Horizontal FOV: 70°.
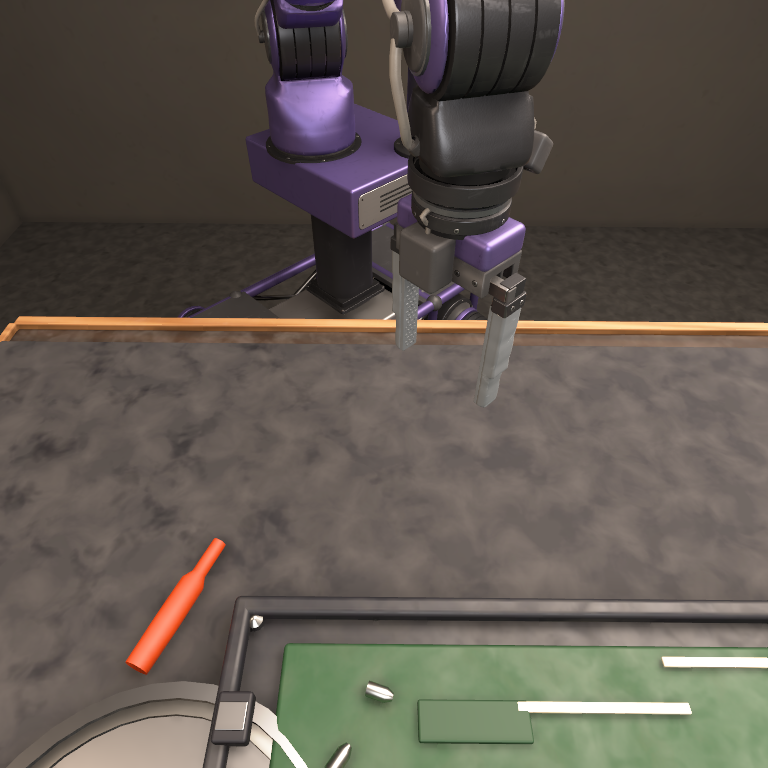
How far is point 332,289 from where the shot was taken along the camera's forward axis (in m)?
1.101

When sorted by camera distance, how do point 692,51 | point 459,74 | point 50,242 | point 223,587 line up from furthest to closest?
point 50,242 → point 692,51 → point 223,587 → point 459,74

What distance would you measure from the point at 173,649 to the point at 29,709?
0.393 ft

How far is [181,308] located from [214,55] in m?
0.903

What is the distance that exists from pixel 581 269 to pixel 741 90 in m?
0.833

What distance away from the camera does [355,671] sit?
461mm

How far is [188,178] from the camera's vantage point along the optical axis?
7.427 feet

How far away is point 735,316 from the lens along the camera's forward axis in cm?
198.4

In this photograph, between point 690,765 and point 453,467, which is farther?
point 453,467

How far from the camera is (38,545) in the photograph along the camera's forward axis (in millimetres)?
568

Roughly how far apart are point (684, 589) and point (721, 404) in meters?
0.283

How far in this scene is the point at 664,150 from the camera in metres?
2.167

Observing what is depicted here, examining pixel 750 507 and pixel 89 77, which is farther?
pixel 89 77

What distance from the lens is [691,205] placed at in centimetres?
233.6

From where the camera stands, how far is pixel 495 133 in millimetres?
297

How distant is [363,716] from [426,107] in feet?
1.451

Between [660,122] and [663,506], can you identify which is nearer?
[663,506]

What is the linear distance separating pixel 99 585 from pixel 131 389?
0.271 m

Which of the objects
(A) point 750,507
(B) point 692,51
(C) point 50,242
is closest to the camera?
(A) point 750,507

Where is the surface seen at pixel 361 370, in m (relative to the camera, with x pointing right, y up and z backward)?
(-0.031, 0.019, -0.749)

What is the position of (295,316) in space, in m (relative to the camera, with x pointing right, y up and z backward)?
(-0.187, 0.143, -1.152)

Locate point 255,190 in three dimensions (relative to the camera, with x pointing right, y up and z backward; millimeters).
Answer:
(-542, 817, -2300)

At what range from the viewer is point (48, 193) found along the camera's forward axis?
2.316 meters
